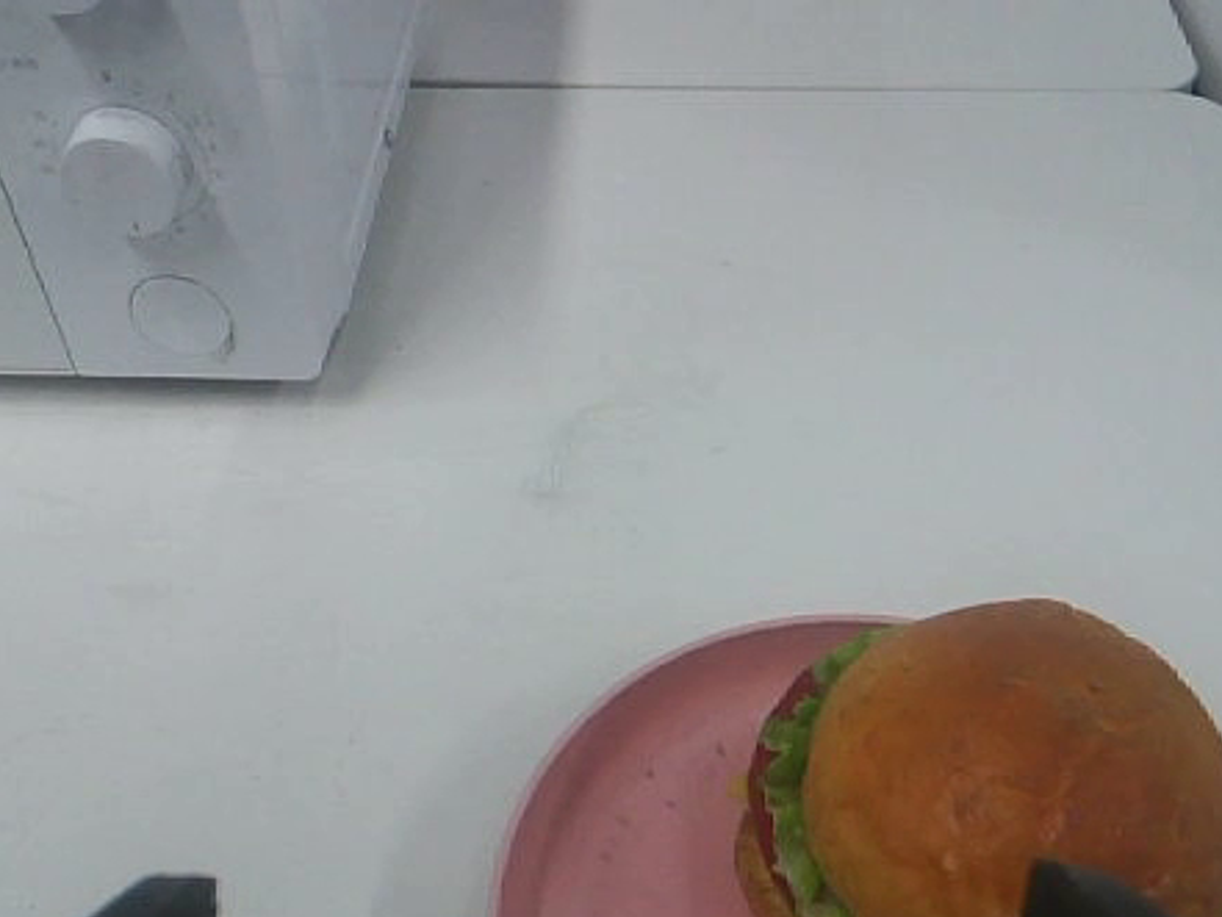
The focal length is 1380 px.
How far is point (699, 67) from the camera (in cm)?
69.4
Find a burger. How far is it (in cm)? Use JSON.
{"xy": [962, 746], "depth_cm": 30.6}
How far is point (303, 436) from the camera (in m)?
0.53
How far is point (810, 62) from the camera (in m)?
0.70
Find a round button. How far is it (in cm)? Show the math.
Position in the image: (181, 317)
Endpoints: (131, 317), (231, 317)
Size in the image = 231 - 131 = 100 px
Physical size: about 3.6 cm
Depth = focal length * physical size / size in the image = 1380 * 3.6 / 100 = 49.7 cm
